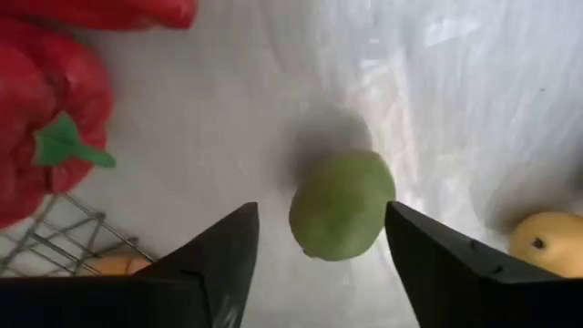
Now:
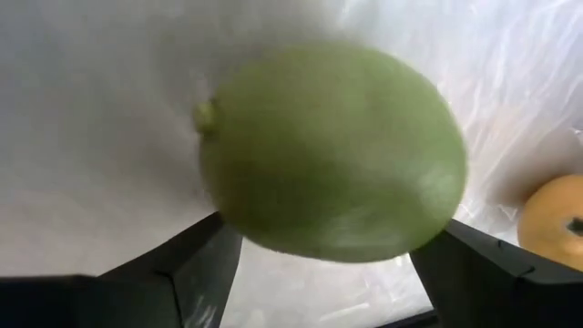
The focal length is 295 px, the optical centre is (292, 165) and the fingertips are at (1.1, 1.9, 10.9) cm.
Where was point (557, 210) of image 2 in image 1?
[528, 234]
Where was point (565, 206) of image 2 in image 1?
[535, 229]
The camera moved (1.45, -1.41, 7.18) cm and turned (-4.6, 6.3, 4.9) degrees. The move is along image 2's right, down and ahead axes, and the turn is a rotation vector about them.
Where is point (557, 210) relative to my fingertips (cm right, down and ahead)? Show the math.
Same point in image 1: (528, 234)
Lens distortion: small
Without the rotation = (528, 234) rotated by (4.6, -6.3, -4.9) degrees = (480, 188)
Shift in x = 480 - 557 = -77 px
Pixels from centre = 480 - 292 = 188 px
Depth = (focal length * move right - pixels from centre * move ahead) / shift = (295 * 1.45 - 188 * 7.18) / (-77) = (427.75 - 1349.84) / (-77) = -922.09 / (-77) = 12.0 cm
Right of the camera = (x - centre x) * depth / focal length = (557 - 292) * 12.0 / 295 = 10.8 cm
Down from the camera = (y - centre y) * depth / focal length = (210 - 165) * 12.0 / 295 = 1.8 cm
Offset = (right, down, depth) - fingertips = (10.8, 1.8, 12.0) - (1.1, 1.9, 10.9) = (9.7, -0.1, 1.1) cm
Between the fingers? no
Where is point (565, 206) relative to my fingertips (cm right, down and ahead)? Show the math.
Same point in image 1: (535, 229)
Lens distortion: small
Without the rotation = (535, 229) rotated by (4.6, -6.3, -4.9) degrees = (486, 183)
Shift in x = 486 - 565 = -79 px
Pixels from centre = 486 - 292 = 194 px
Depth = (focal length * move right - pixels from centre * move ahead) / shift = (295 * 1.45 - 194 * 7.18) / (-79) = (427.75 - 1392.92) / (-79) = -965.17 / (-79) = 12.2 cm
Right of the camera = (x - centre x) * depth / focal length = (565 - 292) * 12.2 / 295 = 11.3 cm
Down from the camera = (y - centre y) * depth / focal length = (206 - 165) * 12.2 / 295 = 1.7 cm
Offset = (right, down, depth) - fingertips = (11.3, 1.7, 12.2) - (1.1, 1.9, 10.9) = (10.2, -0.2, 1.3) cm
Between the fingers? no
